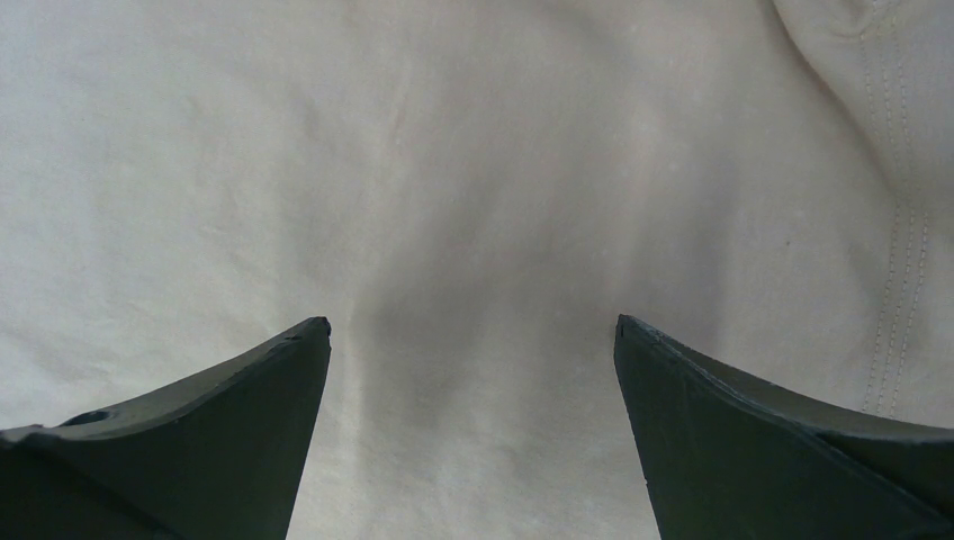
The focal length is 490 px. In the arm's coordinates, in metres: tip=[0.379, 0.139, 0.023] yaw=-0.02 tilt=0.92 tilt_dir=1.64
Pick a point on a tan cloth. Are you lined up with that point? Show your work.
Tan cloth: at (473, 225)
Going straight down, the gripper lands at: (475, 324)
Error right in the image ≈ -0.001 m
Error up in the image ≈ 0.033 m
Image right, in the arm's axes = (cos(yaw), sin(yaw)) = (cos(-0.02), sin(-0.02)) = (1.000, -0.020)
Image up, in the arm's axes = (-sin(yaw), cos(yaw)) = (0.020, 1.000)
Move = error right × image right + error up × image up = -0.001 × (1.000, -0.020) + 0.033 × (0.020, 1.000) = (0.000, 0.033) m
Target = tip + move = (0.379, 0.139) + (0.000, 0.033) = (0.379, 0.172) m
Length of the move = √(0.000² + 0.033²) = 0.033 m
Lined up (within 0.02 m)? 0.033 ≥ 0.02, so no
